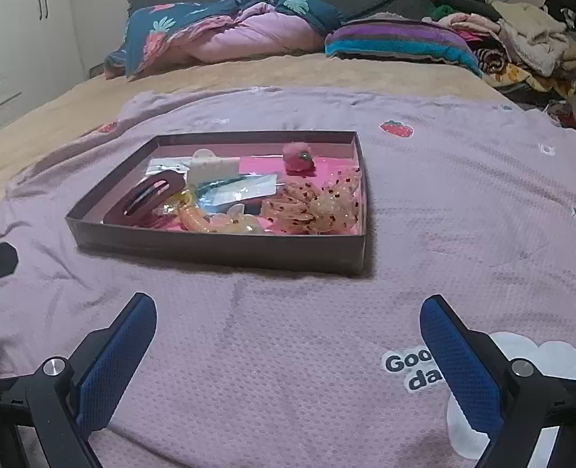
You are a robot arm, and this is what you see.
I want the one farther from the camera, the spot at pixel column 493, row 373 or the spot at pixel column 51, row 192.
Options: the spot at pixel column 493, row 373 | the spot at pixel column 51, row 192
-> the spot at pixel column 51, row 192
how far away is the spot at pixel column 457, row 55 from the camera in this shot
Options: 1.020 m | 2.108 m | 4.355 m | 9.000 m
-> 1.020 m
Based on this photo, what's the distance between the spot at pixel column 246, row 274 and the spot at pixel column 493, row 373?
Options: 0.226 m | 0.497 m
-> 0.226 m
Would the spot at pixel column 201, row 161 be farther from the viewpoint than the spot at pixel column 246, row 274?
Options: No | Yes
-> Yes
When you look at this picture and think about how far things are from the camera, which would you say is nearer, the spot at pixel column 311, row 210 or the spot at pixel column 226, row 79?
Options: the spot at pixel column 311, row 210 | the spot at pixel column 226, row 79
-> the spot at pixel column 311, row 210
Find the real distance, not the image one, between the spot at pixel column 457, row 55 and the spot at pixel column 311, row 210.
Options: 4.395 m | 0.612 m | 1.181 m | 2.278 m
-> 1.181 m
